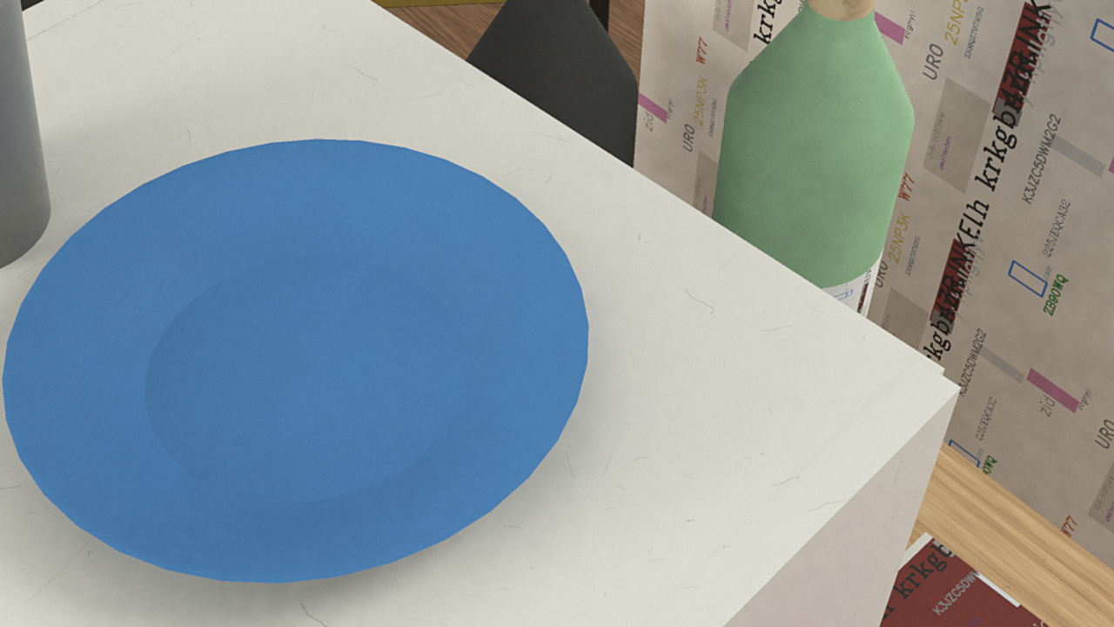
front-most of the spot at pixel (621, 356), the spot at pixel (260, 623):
The spot at pixel (260, 623).
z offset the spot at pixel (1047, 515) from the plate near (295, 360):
78.1 cm.
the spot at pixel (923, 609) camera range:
77.2 cm.
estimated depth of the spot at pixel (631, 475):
47.8 cm.
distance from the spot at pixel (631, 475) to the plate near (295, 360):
11.9 cm.
